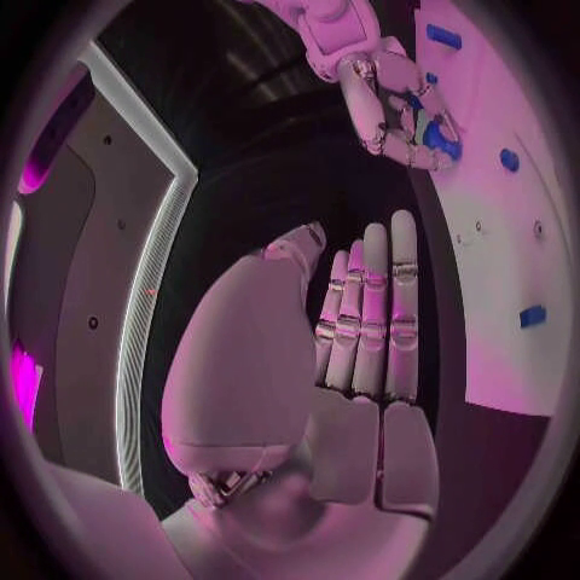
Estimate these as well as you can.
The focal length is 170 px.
depth to the spot at pixel (174, 320): 88.6 centimeters
the spot at pixel (248, 174) z distance from camera: 104.9 centimeters
distance from camera to the spot at pixel (181, 250): 107.7 centimeters
deeper object, the spot at pixel (196, 155) vs the spot at pixel (285, 128): The spot at pixel (196, 155)
the spot at pixel (228, 238) depth estimate: 91.1 centimeters
distance from camera to the spot at pixel (174, 283): 99.3 centimeters
